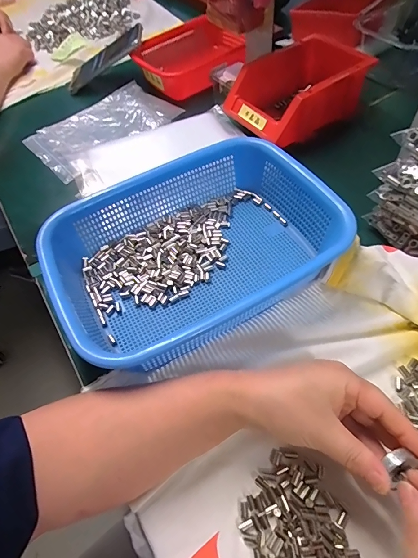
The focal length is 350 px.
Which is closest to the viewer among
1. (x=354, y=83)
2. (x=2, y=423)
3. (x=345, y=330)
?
(x=2, y=423)

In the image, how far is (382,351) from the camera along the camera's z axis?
0.32 m

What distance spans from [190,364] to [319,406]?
128mm

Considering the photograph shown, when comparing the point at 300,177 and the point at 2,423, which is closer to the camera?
the point at 2,423

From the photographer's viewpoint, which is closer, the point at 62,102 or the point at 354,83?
the point at 354,83

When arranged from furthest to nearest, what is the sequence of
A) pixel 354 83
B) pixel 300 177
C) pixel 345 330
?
pixel 354 83 > pixel 300 177 > pixel 345 330

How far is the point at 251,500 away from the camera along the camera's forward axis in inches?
10.90

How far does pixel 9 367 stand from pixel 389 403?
1311 millimetres

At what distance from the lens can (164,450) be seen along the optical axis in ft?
0.86

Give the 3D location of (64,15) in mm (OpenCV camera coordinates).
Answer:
(-345, -627, 830)

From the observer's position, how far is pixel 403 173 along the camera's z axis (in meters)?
0.34

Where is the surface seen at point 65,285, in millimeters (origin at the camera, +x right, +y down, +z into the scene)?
(-150, 7, 364)

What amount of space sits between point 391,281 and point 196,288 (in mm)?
199

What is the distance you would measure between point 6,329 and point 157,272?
109.8cm

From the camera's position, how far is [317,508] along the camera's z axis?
272 mm

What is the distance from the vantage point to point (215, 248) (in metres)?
0.41

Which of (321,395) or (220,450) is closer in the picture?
(321,395)

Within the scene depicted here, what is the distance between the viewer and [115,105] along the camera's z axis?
623 millimetres

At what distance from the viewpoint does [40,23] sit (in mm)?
829

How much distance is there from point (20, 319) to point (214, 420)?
122.4 cm

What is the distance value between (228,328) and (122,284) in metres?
0.13

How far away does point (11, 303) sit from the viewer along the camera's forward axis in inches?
49.03

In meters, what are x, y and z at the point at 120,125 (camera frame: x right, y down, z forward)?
(-0.149, -0.258, 0.585)
